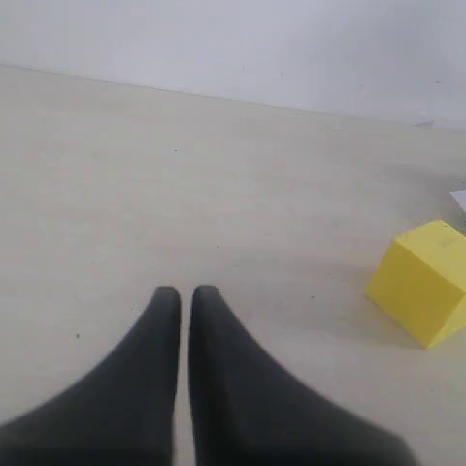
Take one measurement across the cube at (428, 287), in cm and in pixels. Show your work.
Real span: about 8.4 cm
Opposite edges: (401, 325), (465, 236)
Span in the image = sqrt((465 - 401)^2 + (325 - 236)^2) = 110 px
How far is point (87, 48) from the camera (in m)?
0.643
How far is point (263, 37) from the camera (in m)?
0.621
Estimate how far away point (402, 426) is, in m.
0.296
